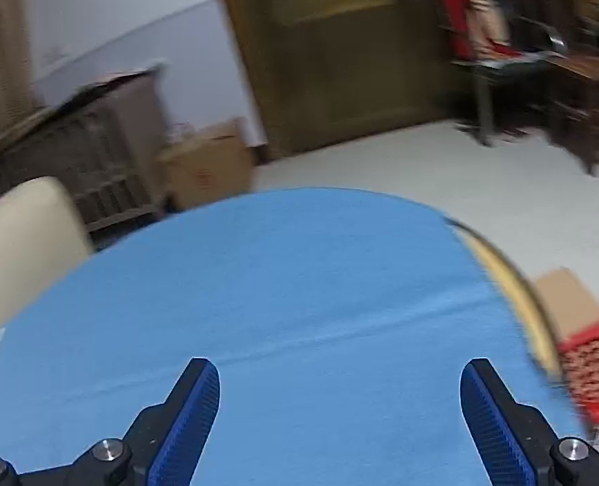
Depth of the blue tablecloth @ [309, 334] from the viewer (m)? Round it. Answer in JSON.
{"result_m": 0.5}
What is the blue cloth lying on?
The blue cloth is lying on a table with a rounded edge.
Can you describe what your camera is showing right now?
My two gripper fingers are over a table with a blue cover, in a room with a pale floor, a cardboard box, a chair and a brown door in the blurry background.
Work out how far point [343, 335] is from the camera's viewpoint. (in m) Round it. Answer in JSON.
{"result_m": 0.4}
